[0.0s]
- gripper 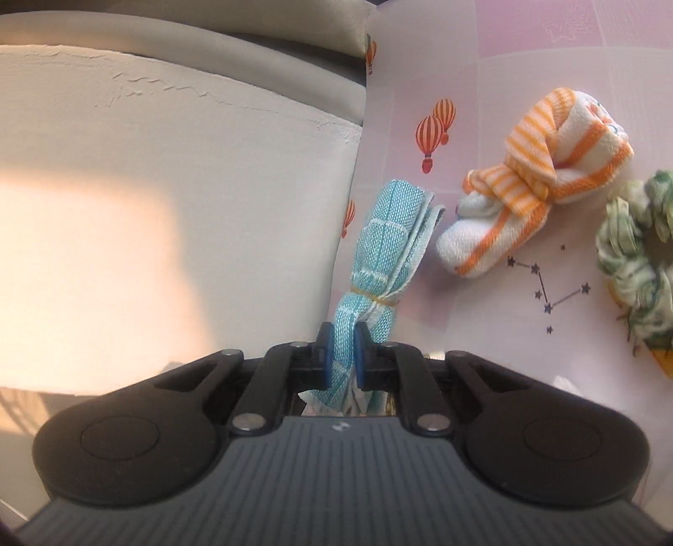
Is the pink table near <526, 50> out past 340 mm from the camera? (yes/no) No.
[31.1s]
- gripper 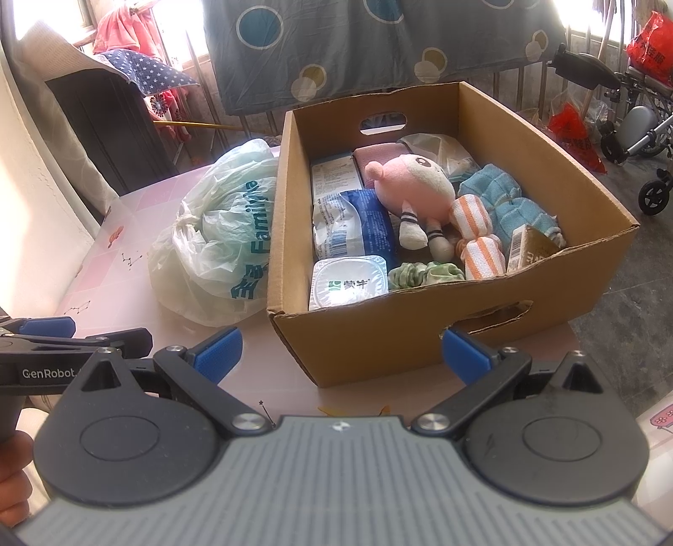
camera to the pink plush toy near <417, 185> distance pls 313 mm.
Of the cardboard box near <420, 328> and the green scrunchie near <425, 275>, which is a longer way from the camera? The green scrunchie.
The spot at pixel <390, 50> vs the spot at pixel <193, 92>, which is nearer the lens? The spot at pixel <390, 50>.
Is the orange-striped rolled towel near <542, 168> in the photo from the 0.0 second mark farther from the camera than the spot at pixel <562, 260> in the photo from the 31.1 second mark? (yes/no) No.
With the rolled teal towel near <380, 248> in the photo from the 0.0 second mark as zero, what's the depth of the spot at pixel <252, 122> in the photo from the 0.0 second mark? 88 mm.
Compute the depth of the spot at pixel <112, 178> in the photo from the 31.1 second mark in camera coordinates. 712 mm.
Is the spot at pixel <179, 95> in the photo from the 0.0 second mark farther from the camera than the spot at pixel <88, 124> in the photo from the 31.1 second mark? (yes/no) No.
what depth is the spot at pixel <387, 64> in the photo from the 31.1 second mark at 1272 mm.
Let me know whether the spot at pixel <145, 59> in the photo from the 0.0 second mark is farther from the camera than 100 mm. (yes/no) Yes.
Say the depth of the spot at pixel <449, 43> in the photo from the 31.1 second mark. 1161 mm.
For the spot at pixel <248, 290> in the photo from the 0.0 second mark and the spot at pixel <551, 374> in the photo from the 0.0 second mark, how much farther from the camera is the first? 108 mm.
